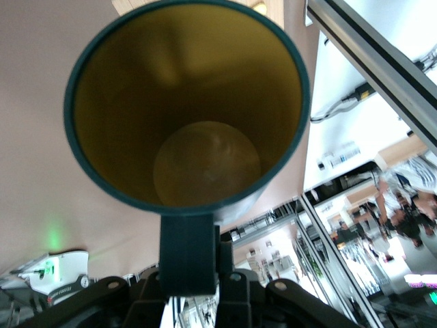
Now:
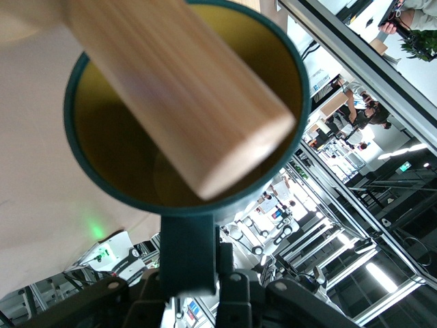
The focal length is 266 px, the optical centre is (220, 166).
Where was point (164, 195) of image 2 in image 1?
moved
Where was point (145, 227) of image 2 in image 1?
[115, 259]
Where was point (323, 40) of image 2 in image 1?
[352, 51]
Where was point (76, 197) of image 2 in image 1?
[19, 170]
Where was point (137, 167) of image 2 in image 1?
moved
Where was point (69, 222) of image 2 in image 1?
[7, 204]
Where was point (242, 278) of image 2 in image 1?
on the gripper
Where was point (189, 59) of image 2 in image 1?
out of view
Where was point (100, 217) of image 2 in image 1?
[53, 217]
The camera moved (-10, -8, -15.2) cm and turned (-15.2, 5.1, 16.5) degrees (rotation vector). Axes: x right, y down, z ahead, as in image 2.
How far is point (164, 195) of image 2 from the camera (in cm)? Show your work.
Same point in image 1: it moved, so can't triangulate
Depth ≈ 14.0 cm
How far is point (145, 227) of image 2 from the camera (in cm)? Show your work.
Same point in image 1: (115, 259)
Lens distortion: small
Without the rotation = (115, 259) rotated by (15.2, -5.1, -16.5) degrees = (115, 215)
Parallax in x = 115 - 145 = -30 px
Pixels from centre = 115 - 220 = -105 px
Depth = (focal length * move right - pixels from centre * move ahead) / parallax = (266 * (-10) - (-105) * (-15.2)) / (-30) = (-2660 - 1596) / (-30) = -4256 / (-30) = 141.9 cm
